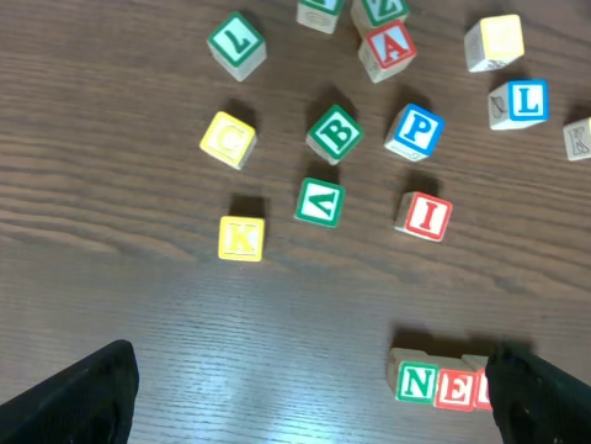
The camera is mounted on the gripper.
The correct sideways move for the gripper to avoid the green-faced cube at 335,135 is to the left.
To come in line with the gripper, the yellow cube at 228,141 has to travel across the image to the right.
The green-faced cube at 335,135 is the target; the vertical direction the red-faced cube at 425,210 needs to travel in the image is up.
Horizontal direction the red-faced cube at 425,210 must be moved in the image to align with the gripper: left.
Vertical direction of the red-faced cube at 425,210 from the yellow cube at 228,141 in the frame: down
